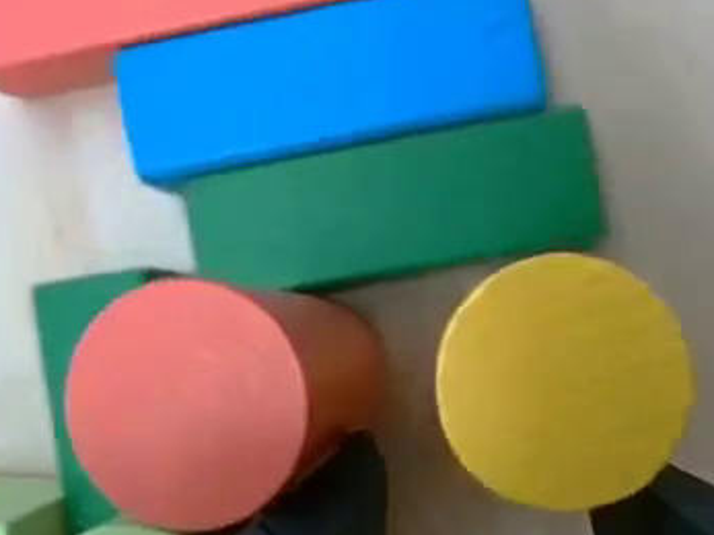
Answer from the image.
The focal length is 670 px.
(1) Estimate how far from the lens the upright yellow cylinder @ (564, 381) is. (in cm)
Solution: The depth is 7.2 cm.
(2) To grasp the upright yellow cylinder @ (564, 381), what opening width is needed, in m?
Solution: The upright yellow cylinder @ (564, 381): about 0.028 m.
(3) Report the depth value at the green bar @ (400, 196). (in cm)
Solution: 12.1 cm, roughly.
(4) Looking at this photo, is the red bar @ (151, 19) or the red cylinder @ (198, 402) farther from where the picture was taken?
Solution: The red bar is further.
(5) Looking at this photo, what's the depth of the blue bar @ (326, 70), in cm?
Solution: The blue bar @ (326, 70) sits about 11.9 cm away.
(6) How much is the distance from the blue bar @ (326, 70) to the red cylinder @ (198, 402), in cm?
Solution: Somewhere around 7.1 cm.
